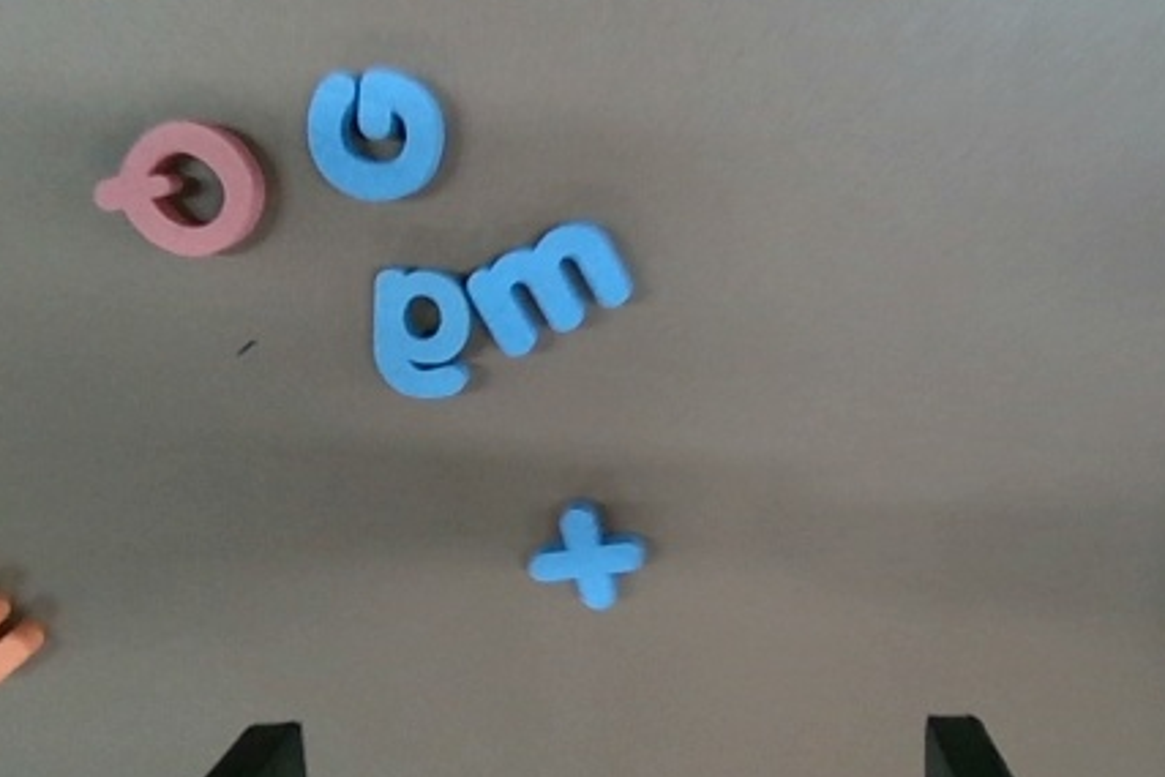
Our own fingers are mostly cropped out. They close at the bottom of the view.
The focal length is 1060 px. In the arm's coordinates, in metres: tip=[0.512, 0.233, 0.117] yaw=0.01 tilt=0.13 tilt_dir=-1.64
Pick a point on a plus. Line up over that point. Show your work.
Plus: pixel (590, 560)
Spot straight below the gripper: (645, 463)
Error right in the picture ≈ -0.015 m
Error up in the picture ≈ -0.024 m
Picture right, in the arm's axes = (cos(yaw), sin(yaw)) = (cos(0.01), sin(0.01)) = (1.000, 0.010)
Picture up, in the arm's axes = (-sin(yaw), cos(yaw)) = (-0.010, 1.000)
Move = error right × picture right + error up × picture up = -0.015 × (1.000, 0.010) + (-0.024) × (-0.010, 1.000) = (-0.015, -0.024) m
Goal = tip + move = (0.512, 0.233) + (-0.015, -0.024) = (0.497, 0.209) m
Length of the move = √((-0.015)² + (-0.024)²) = 0.028 m
Lined up before the move (within 0.02 m)? 0.028 ≥ 0.02, so no
